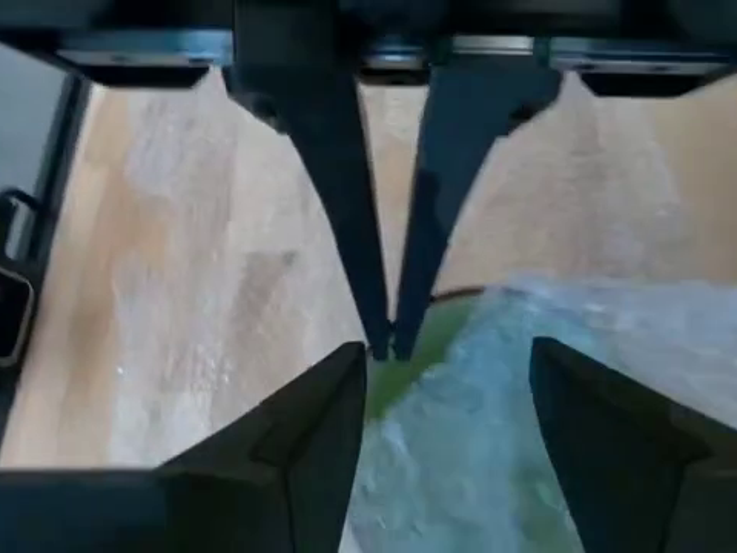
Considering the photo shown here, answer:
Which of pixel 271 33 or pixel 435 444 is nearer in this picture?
pixel 271 33

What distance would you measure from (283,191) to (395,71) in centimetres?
17.8

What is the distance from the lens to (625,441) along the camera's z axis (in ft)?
0.218

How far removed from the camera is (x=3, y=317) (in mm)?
250

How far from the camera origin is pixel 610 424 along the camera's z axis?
7.0cm

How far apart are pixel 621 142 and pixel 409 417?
23.5 centimetres

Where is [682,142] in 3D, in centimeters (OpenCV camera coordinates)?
(18.7, -8.0, 28.0)

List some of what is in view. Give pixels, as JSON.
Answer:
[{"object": "wrap", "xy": [656, 383]}]

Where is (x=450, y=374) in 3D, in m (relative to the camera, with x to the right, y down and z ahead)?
(0.023, 0.027, 0.135)

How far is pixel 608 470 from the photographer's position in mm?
71

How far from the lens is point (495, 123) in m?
0.113

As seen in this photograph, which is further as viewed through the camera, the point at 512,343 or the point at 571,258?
the point at 571,258

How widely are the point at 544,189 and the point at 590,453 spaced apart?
22.4cm

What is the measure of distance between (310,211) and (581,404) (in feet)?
0.728

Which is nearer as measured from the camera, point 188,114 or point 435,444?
point 435,444

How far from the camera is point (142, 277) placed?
276mm

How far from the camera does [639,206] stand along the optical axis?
267 millimetres

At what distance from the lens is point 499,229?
269 millimetres
